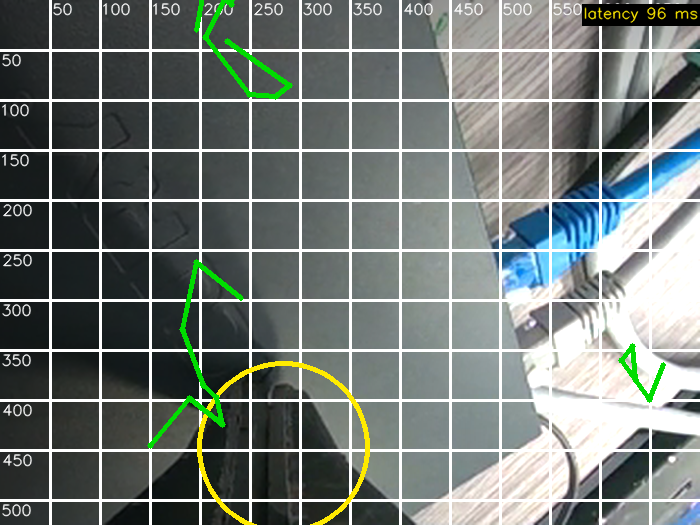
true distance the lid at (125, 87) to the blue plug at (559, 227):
10.1 cm.
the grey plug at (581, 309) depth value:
20.1 cm.
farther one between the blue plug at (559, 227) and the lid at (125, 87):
The blue plug.
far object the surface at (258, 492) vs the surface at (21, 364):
The surface at (21, 364).
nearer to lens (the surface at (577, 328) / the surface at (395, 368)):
The surface at (395, 368).
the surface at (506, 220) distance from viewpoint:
21.4 cm.
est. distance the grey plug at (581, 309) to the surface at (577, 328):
0.5 cm.
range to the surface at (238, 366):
14.4 cm.
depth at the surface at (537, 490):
30.3 cm.
